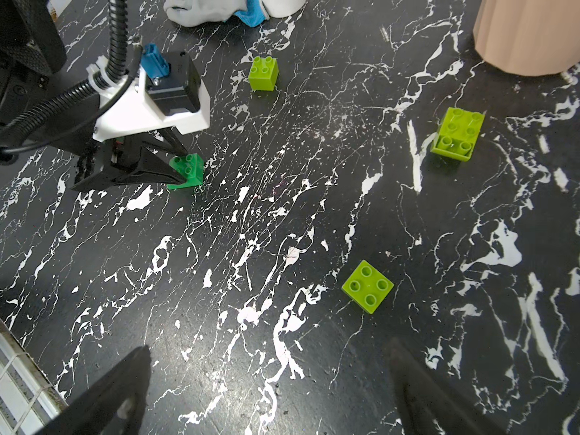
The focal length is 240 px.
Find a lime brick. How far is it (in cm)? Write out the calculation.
Location: (368, 286)
Opposite edges: (355, 301), (379, 272)
Apparent span = √((379 - 355)² + (301 - 272)²) = 38 px
Physical span ≈ 3.2 cm
Depth = focal length · physical span / apparent span = 240 · 3.2 / 38 = 20.2 cm
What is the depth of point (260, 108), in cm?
32.7
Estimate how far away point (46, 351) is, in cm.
29.8
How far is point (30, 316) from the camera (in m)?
0.319
